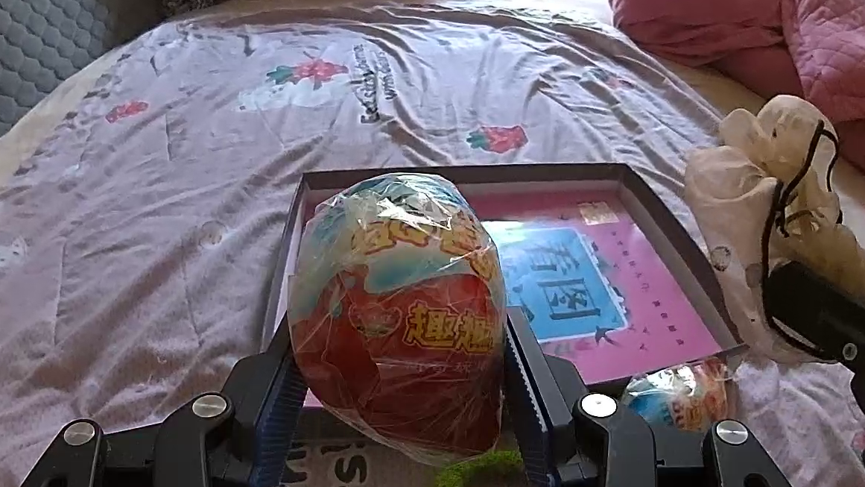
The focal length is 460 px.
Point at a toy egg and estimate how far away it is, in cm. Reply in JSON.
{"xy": [398, 321], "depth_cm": 8.7}
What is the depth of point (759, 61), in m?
0.649
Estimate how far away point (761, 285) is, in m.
0.104
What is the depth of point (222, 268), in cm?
32.2
